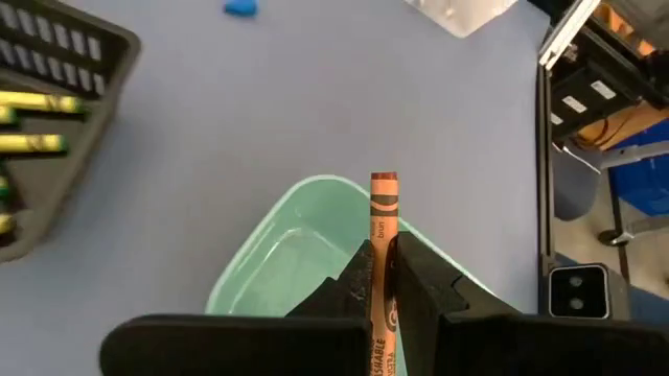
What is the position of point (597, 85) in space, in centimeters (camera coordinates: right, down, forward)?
(42.1, -17.3, 54.2)

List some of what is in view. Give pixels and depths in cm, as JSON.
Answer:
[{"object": "empty teal tray", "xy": [282, 260], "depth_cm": 20.8}, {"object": "brown paper-wrapped crayon", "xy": [382, 245], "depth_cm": 9.4}]

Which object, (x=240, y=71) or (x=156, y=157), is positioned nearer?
(x=156, y=157)

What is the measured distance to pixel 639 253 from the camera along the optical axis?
1.96 m

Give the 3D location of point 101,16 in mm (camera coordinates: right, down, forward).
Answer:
(-150, -112, 213)

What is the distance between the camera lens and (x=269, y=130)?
23.7 cm

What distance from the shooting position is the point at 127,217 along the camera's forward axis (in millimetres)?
183

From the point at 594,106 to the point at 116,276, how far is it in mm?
712

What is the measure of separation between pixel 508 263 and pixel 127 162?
0.980 feet

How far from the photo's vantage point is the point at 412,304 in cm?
7.1

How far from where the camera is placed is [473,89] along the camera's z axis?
0.36 m

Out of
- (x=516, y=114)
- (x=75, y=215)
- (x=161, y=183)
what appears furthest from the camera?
(x=516, y=114)

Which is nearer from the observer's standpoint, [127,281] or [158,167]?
[127,281]

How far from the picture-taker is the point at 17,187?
0.17 meters

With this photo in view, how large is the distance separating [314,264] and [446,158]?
0.16m

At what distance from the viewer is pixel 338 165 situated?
25.2 cm

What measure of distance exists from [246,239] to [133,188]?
69 mm

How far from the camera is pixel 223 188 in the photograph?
8.26 inches
